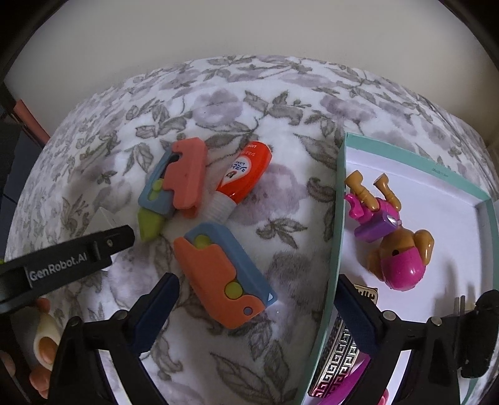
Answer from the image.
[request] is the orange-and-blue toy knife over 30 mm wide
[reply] yes
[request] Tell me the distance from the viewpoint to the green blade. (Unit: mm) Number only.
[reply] 137
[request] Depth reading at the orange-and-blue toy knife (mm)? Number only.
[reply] 111
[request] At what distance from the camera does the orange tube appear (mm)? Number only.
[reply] 135
